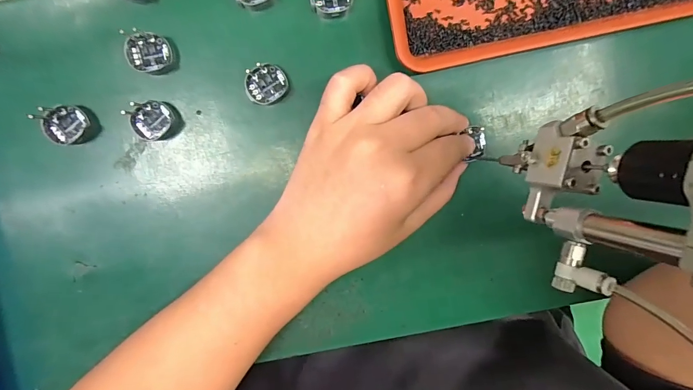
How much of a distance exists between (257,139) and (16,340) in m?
0.258

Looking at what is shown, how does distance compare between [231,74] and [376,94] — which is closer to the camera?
[376,94]

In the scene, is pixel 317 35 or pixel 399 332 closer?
pixel 317 35

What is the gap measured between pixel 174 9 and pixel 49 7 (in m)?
0.083

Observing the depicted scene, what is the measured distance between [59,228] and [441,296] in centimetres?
29.9

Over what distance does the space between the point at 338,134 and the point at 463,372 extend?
203 millimetres

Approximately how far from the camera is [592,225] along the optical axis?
0.147 m

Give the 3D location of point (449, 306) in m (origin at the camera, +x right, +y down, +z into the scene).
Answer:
(0.083, 0.089, 0.285)

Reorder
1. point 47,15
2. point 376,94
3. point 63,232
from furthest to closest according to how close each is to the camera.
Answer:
point 63,232, point 47,15, point 376,94

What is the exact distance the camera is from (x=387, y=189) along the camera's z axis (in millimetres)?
184

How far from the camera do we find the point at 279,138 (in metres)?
0.257

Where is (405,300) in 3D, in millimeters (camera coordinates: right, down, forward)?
(47, 85, 284)

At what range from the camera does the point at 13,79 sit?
0.816 ft

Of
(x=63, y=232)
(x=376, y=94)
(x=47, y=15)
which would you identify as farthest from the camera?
(x=63, y=232)

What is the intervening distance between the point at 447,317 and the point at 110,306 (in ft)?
0.876

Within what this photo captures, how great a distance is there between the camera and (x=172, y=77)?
0.816 feet

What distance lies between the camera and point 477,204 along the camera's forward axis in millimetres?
263

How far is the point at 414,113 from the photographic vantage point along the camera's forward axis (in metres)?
0.205

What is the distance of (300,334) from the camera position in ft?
0.939

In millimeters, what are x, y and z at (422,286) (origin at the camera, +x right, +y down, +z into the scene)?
(61, 73, 283)

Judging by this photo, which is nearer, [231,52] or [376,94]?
[376,94]

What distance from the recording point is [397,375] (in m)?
0.271

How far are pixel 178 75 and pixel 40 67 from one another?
97 millimetres
